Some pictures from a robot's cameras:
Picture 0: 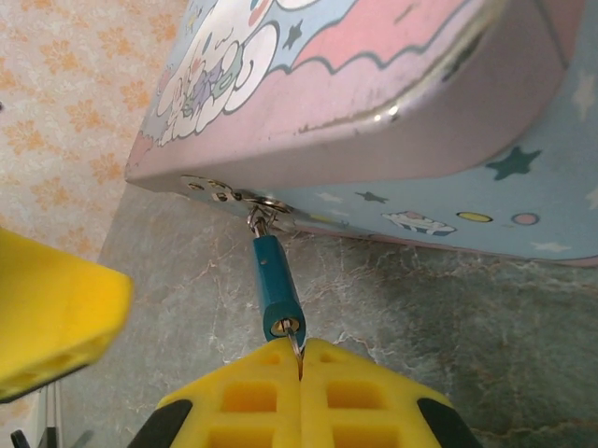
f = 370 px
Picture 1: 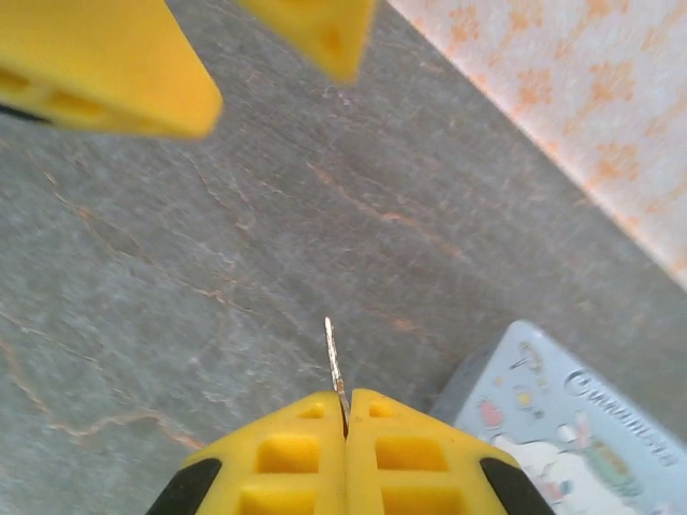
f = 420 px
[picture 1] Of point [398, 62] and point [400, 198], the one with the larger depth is point [398, 62].
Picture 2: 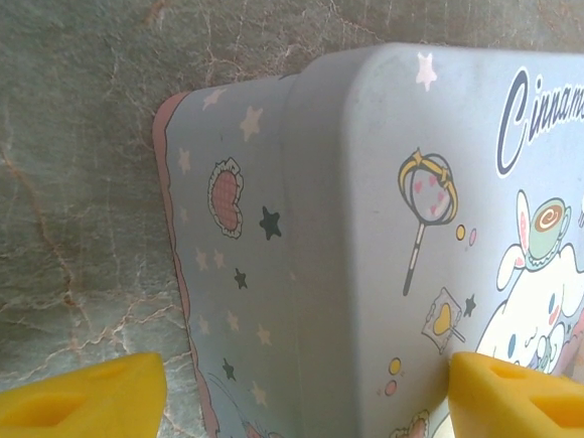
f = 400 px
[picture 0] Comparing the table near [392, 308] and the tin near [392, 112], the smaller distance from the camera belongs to the tin.
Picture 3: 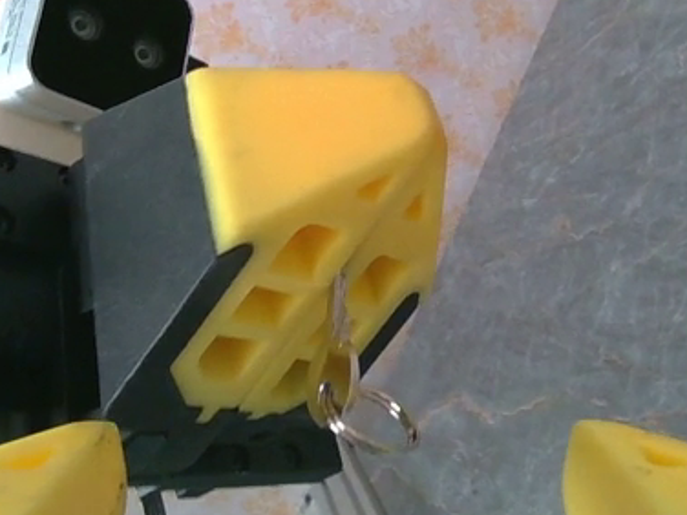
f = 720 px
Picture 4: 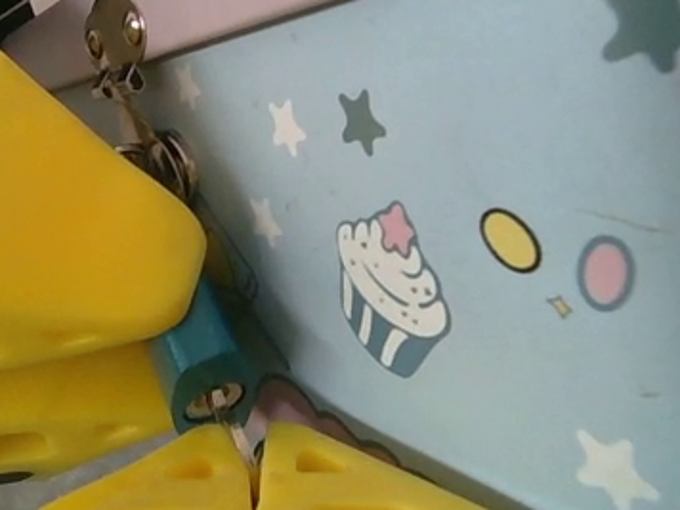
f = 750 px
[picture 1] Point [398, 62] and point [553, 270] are thirteen inches apart.
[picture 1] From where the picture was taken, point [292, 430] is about three inches away.
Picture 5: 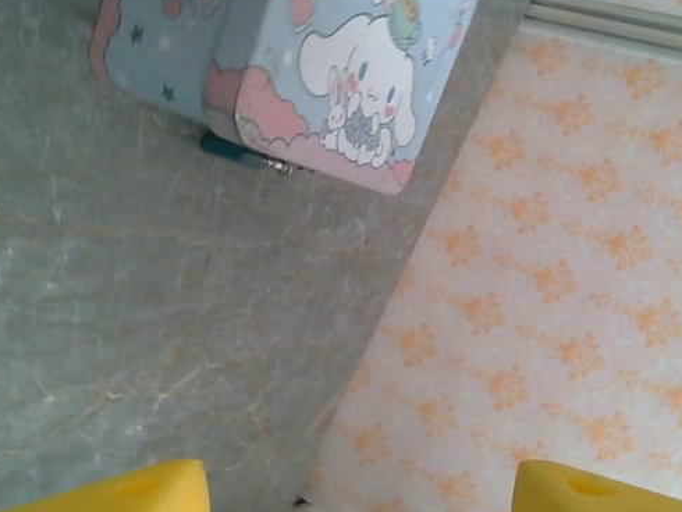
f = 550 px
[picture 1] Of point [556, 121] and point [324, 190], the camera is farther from point [556, 121].
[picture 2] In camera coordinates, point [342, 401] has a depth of three inches.
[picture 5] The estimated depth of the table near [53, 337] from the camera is ten inches.
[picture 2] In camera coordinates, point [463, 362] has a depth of three inches.
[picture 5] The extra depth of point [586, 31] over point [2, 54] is twenty-one inches.
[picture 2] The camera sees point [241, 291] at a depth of four inches.
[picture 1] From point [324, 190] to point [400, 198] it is three inches.
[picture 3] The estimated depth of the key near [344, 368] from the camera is five inches.
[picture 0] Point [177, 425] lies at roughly two inches from the camera.
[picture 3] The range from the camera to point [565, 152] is twenty-two inches.
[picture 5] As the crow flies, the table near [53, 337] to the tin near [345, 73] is seven inches.
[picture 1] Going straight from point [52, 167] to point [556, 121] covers twenty-two inches.
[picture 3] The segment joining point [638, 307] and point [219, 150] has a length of fourteen inches.
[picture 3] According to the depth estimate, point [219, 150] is four inches from the camera.
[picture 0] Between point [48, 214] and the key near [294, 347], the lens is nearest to the key near [294, 347].
